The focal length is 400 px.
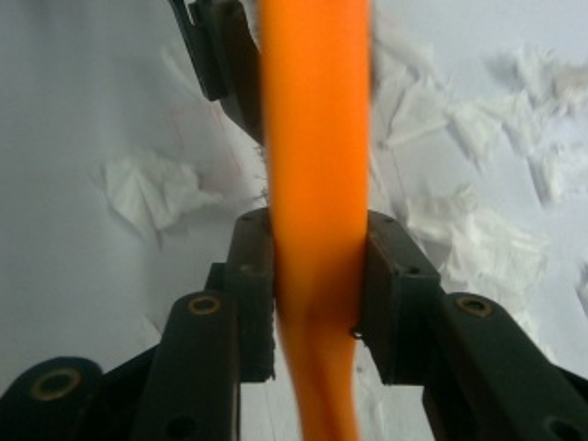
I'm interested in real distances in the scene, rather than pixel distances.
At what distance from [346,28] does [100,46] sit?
0.175m

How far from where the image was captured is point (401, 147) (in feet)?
0.739

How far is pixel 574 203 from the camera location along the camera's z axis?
0.794 feet

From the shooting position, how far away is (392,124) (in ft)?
0.749

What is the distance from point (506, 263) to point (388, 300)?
6.56 inches

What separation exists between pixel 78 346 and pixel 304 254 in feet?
0.414

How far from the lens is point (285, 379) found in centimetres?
17.8

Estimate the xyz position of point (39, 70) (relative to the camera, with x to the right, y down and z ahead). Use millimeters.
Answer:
(-126, -74, 192)

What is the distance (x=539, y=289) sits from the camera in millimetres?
220

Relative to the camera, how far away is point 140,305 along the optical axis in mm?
172

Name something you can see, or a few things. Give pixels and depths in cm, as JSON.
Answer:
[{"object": "handle", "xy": [316, 184], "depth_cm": 8.6}]

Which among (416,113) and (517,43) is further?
(517,43)

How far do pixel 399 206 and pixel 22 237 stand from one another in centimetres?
18.1

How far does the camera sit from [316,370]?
9.8cm

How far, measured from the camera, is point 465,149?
0.768 feet

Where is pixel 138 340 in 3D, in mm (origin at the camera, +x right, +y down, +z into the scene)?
(-67, 52, 168)

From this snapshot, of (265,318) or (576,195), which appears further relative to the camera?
(576,195)
